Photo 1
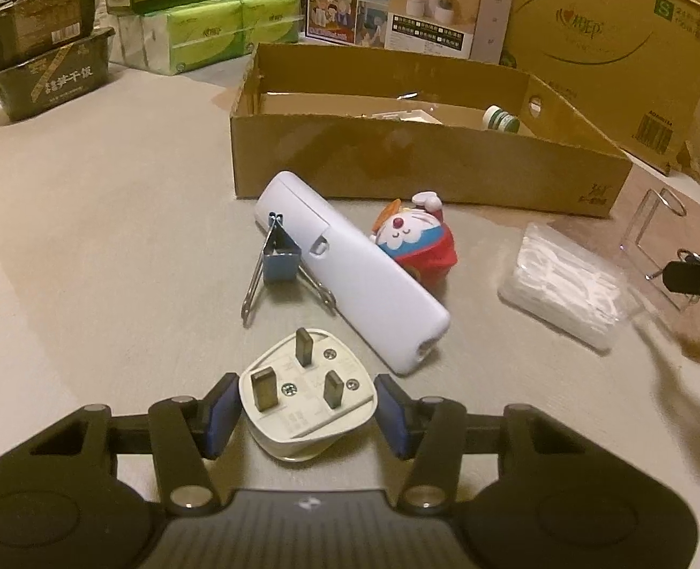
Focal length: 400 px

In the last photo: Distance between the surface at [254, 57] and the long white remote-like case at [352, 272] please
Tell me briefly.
Around 0.252 m.
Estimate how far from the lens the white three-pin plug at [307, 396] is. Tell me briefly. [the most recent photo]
0.144 m, roughly.
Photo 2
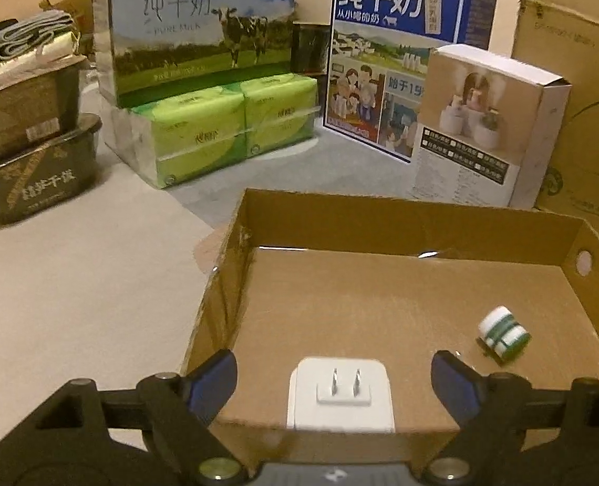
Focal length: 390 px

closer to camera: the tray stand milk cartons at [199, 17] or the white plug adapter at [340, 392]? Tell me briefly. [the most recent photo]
Going with the white plug adapter.
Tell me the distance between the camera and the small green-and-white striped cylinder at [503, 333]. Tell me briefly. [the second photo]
0.253 m.
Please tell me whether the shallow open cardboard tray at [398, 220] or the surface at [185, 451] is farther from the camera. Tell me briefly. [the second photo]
Looks like the shallow open cardboard tray at [398, 220].
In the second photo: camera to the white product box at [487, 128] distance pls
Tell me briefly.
The depth is 0.351 m.
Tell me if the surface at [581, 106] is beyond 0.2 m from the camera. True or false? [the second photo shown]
True.
